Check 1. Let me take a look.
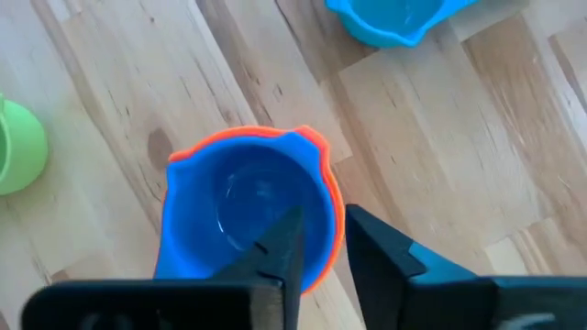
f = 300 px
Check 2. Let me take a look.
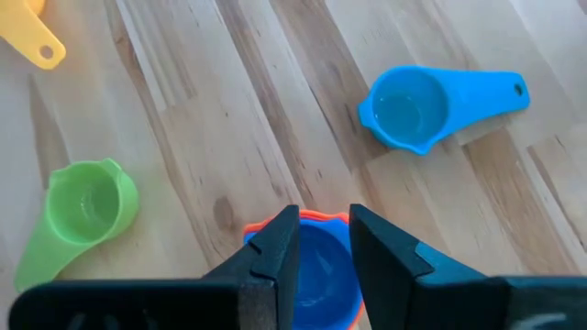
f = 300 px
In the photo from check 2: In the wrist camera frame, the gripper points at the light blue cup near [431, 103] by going up.
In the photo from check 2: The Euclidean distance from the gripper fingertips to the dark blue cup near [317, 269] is 11.5 centimeters.
